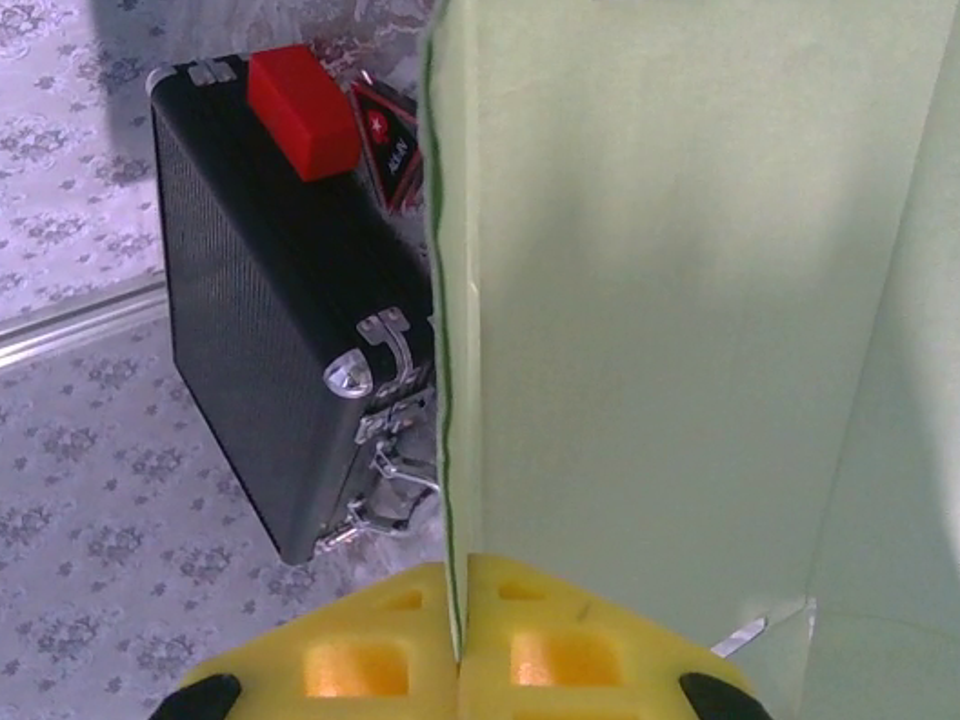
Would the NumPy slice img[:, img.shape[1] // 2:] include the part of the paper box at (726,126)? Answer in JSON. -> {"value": "yes"}
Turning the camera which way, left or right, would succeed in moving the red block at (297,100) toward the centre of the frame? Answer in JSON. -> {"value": "left"}
